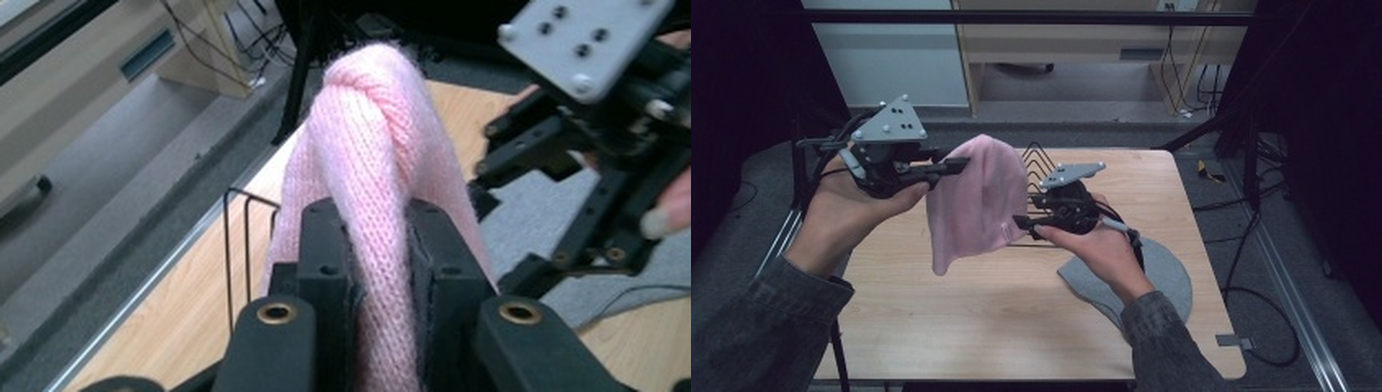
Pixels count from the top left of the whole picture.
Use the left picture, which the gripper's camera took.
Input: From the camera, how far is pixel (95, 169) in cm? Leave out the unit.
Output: 177.3
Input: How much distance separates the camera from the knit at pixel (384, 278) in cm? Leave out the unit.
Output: 9.0
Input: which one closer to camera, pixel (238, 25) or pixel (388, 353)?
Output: pixel (388, 353)
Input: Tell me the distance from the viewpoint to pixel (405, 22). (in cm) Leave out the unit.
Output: 171.8
